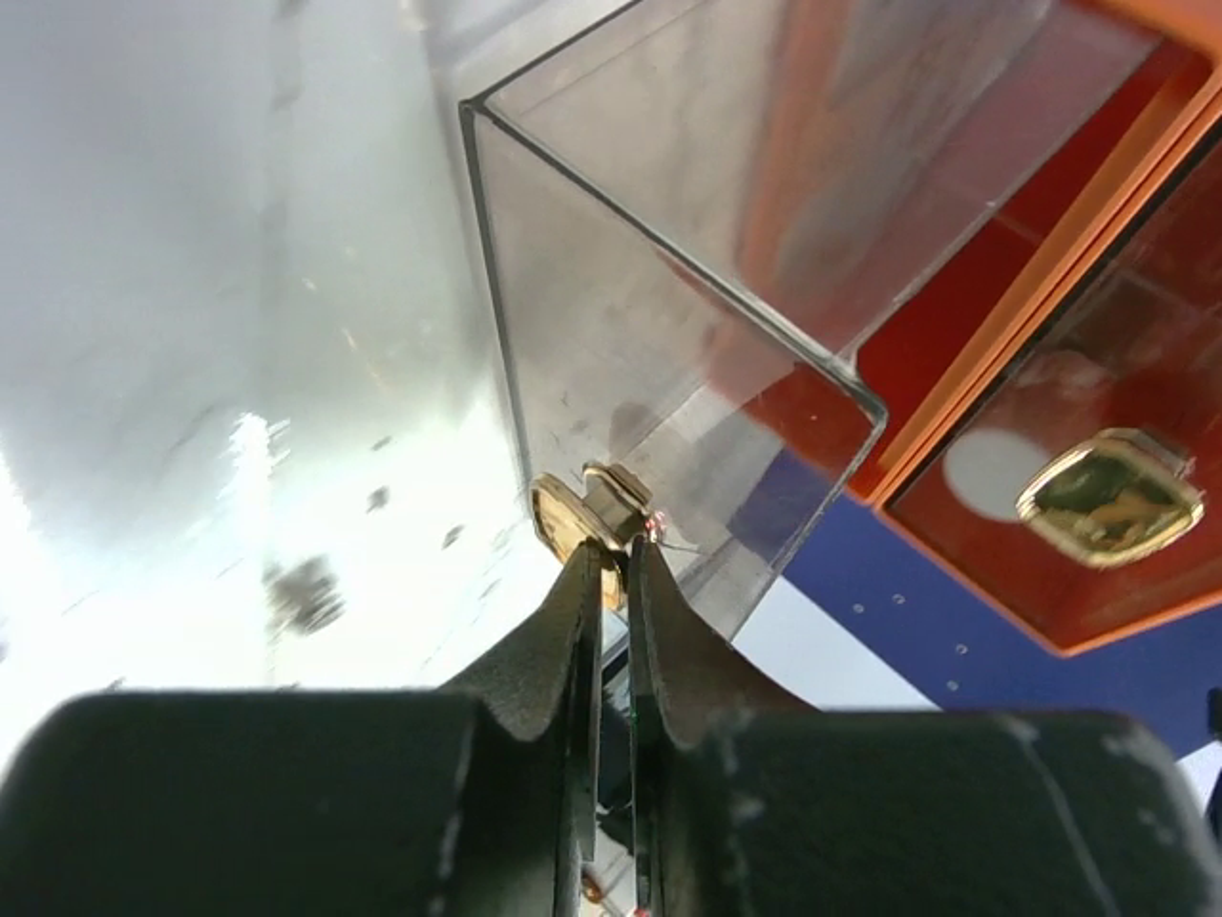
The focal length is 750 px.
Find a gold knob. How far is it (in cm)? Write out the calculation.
Location: (1106, 497)
Edge pixels: (1043, 538), (1185, 460)
Apparent size = sqrt((1185 - 1043)^2 + (538 - 460)^2) = 162 px
True size ≈ 3.3 cm
Depth = focal length * true size / apparent size = 750 * 3.3 / 162 = 15.3 cm
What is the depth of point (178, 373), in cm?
9.6
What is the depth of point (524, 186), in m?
0.109
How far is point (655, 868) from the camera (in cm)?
6.4
